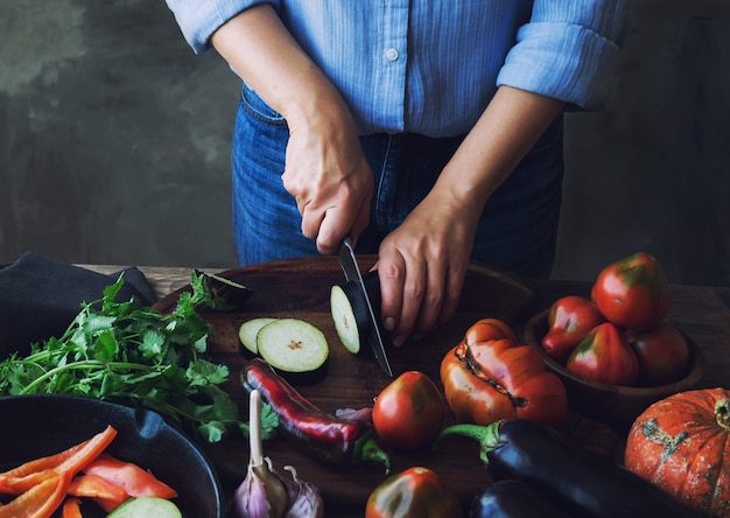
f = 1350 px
How much jaw opening does the ribbed heirloom tomato located at 500,380 require?
10.7 centimetres.
How far apart, point to point, are the kitchen knife located at 371,313 and the red bell pepper slice located at 130,477?
27.9 centimetres.
Depth to the kitchen knife located at 371,313, please.
119.1 centimetres.
